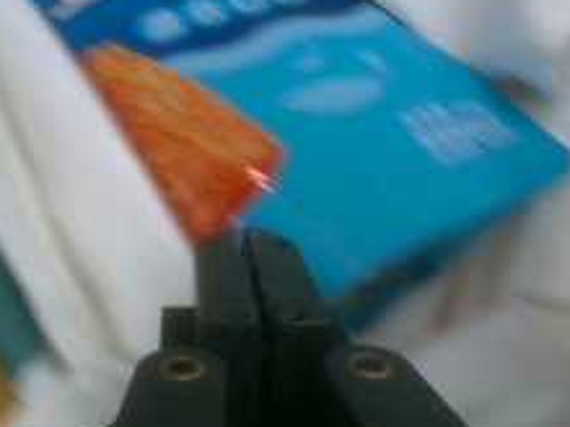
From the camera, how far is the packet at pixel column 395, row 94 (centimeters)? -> The depth is 16.6 centimeters.
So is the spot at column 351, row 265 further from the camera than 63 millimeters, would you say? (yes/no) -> Yes.
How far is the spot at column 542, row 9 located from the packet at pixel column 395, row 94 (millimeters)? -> Around 59 millimeters.
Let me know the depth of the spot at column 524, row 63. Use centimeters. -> Maybe 19.0 centimeters.
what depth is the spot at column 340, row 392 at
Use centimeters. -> Around 6.6 centimeters.
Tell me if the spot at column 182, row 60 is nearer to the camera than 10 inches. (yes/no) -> Yes.
